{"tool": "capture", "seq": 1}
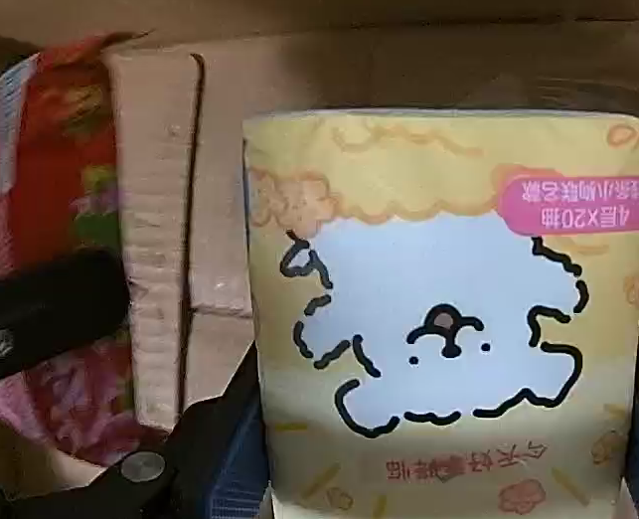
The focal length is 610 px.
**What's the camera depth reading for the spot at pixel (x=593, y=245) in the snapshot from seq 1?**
8.5 cm.

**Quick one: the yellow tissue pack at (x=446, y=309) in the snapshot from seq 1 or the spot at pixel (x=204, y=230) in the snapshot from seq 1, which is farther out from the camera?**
The spot at pixel (x=204, y=230) in the snapshot from seq 1.

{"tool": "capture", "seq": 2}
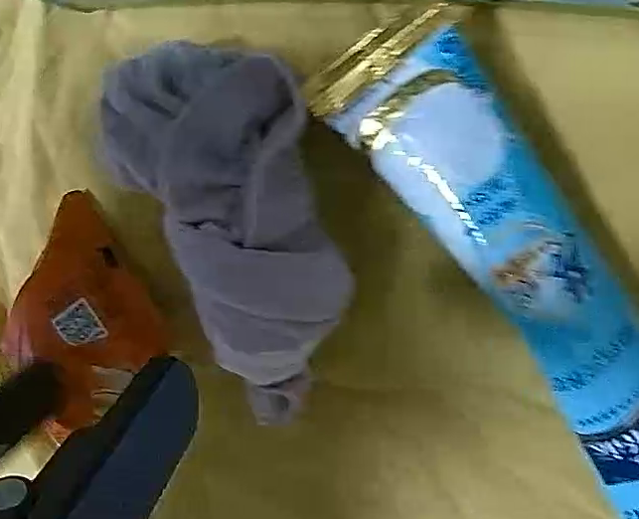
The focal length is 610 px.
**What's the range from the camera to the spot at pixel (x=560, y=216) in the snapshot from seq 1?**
8.5 cm.

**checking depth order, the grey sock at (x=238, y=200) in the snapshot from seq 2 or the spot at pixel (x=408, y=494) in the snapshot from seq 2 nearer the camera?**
The grey sock at (x=238, y=200) in the snapshot from seq 2.

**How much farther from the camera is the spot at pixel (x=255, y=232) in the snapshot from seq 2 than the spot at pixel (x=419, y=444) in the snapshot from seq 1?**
5.6 cm.

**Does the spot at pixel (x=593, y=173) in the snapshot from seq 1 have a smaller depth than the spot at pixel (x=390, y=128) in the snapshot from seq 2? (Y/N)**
Y.

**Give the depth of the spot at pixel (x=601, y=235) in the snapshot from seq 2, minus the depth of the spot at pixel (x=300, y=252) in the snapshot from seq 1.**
5.4 cm.

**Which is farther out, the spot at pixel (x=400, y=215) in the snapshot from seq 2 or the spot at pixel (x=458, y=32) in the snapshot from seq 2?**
The spot at pixel (x=400, y=215) in the snapshot from seq 2.

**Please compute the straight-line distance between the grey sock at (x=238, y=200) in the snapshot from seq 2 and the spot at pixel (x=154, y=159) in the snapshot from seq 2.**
2.7 cm.

